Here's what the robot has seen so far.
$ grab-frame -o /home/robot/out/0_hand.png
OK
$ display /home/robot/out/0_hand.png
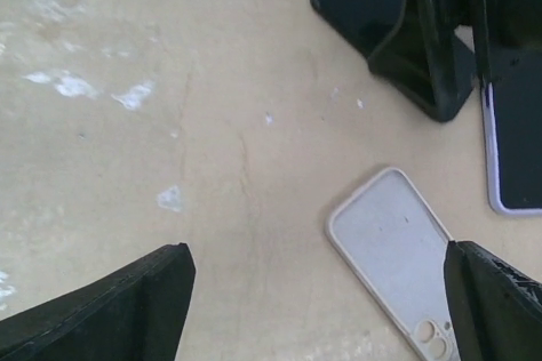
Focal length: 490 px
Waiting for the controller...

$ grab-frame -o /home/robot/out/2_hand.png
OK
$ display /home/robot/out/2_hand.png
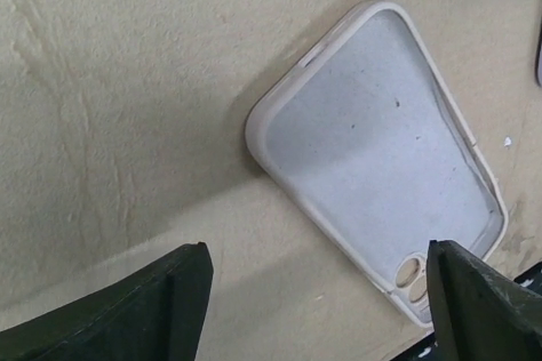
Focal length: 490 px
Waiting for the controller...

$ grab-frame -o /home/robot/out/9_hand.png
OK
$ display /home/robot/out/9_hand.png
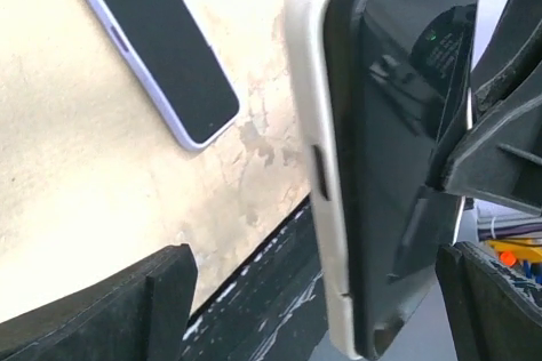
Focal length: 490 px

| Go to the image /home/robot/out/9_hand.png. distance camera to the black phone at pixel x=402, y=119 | 14.0 centimeters |
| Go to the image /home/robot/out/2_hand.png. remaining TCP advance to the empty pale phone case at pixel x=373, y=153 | 5.9 centimeters |
